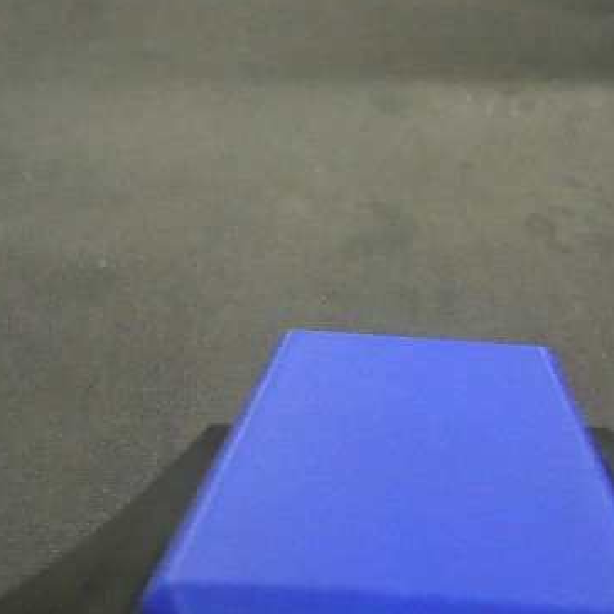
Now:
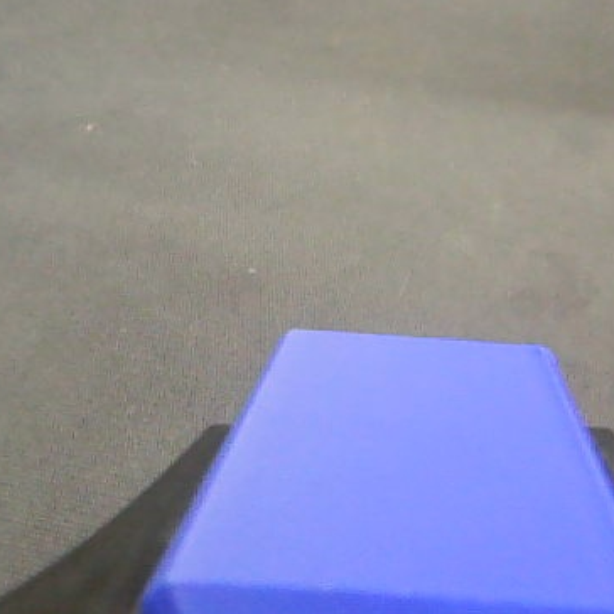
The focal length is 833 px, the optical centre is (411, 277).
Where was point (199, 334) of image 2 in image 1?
[63, 327]
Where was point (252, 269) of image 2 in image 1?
[102, 262]
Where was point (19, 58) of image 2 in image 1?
out of view
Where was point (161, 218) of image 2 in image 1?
[6, 232]
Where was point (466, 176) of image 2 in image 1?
[290, 149]
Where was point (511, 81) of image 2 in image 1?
[321, 59]
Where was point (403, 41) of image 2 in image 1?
[214, 36]
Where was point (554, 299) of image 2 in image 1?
[381, 240]
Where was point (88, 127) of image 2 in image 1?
out of view
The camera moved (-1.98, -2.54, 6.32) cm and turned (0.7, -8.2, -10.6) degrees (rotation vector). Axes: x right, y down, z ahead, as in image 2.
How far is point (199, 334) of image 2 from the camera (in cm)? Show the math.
Match in image 1: (63, 327)
Lens distortion: small
Without the rotation = (63, 327) rotated by (-0.7, 8.2, 10.6) degrees = (191, 283)
Parallax in y = 283 - 334 = -51 px
Pixels from centre = 283 - 277 = 6 px
Depth = (focal length · move down - pixels from centre · move ahead) / parallax = (833 · (-2.54) - 6 · 6.32) / (-51) = (-2115.82 - 37.92) / (-51) = -2153.74 / (-51) = 42.2 cm
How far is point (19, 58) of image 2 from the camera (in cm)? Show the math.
Match in image 1: out of view, so can't triangulate
Depth by eye ≈ 62.6 cm
